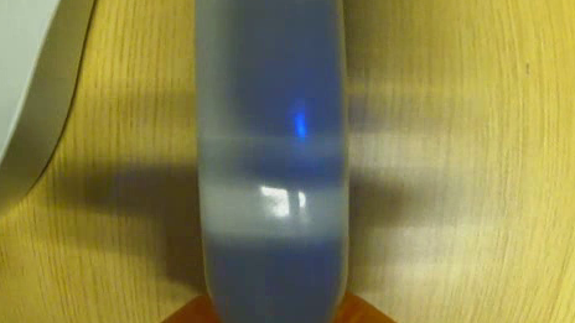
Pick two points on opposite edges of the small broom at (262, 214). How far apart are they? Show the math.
Real size ≈ 3.7 cm
Opposite edges: (200, 216), (348, 212)
Size in the image = √((348 − 200)² + (216 − 212)²) = 148 px
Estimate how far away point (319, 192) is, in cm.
9.1
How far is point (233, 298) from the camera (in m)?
0.094
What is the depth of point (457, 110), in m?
0.141
